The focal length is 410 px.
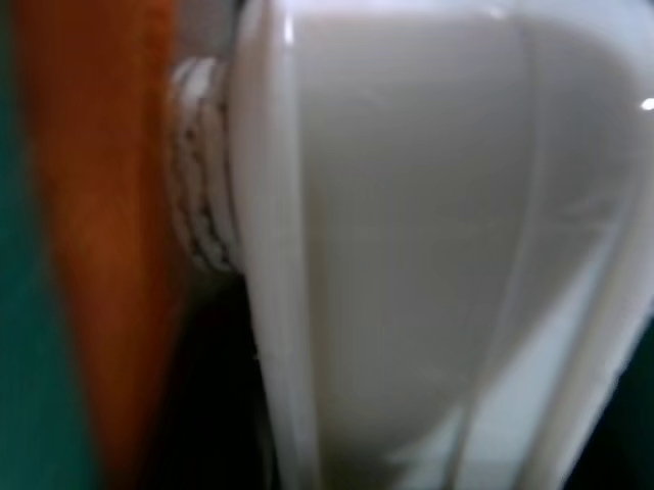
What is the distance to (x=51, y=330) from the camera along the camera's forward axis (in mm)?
63

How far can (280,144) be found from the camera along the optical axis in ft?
0.23

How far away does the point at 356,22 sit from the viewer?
0.07 m

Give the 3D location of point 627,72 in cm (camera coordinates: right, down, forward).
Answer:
(4.8, -2.8, 6.3)

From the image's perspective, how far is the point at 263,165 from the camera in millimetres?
70

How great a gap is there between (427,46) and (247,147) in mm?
35

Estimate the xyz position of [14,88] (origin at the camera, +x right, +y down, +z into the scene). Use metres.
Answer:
(-0.044, -0.022, 0.056)

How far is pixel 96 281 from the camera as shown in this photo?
0.07 m

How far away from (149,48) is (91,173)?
0.02 m

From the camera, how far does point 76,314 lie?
67 millimetres

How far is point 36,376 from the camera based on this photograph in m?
0.06

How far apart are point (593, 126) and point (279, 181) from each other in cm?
5.8

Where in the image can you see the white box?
[408, 245]

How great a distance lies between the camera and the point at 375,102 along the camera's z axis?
0.07m
